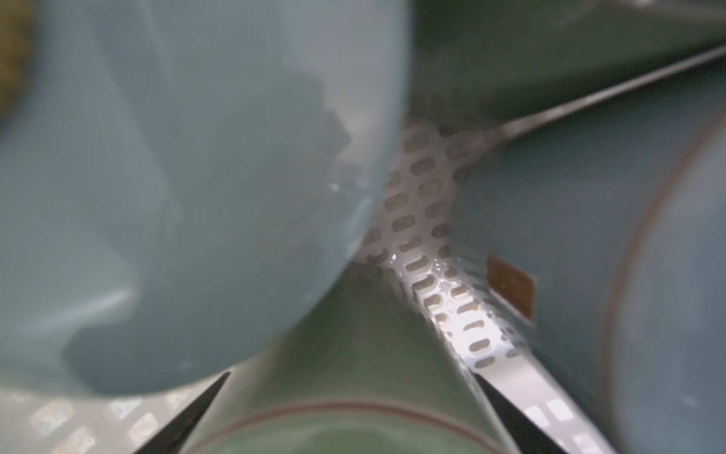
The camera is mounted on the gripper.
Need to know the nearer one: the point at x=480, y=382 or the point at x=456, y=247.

the point at x=480, y=382

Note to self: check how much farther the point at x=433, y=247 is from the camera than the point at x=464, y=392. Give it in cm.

about 4.8 cm

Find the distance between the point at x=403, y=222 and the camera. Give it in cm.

about 11.5 cm

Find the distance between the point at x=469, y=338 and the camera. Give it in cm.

about 12.6 cm

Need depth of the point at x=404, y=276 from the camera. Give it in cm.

about 12.1 cm

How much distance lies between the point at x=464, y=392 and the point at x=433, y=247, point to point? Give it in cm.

about 5.9 cm

